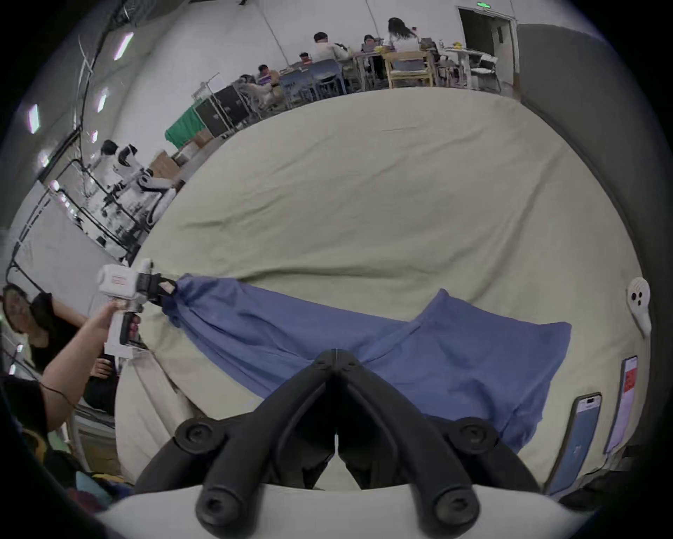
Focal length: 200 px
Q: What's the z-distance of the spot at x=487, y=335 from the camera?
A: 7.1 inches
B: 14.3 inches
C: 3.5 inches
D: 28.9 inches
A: A
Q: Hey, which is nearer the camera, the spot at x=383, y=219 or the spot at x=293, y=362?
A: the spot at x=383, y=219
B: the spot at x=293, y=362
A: B
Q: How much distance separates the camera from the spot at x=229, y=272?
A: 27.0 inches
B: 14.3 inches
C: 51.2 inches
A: B
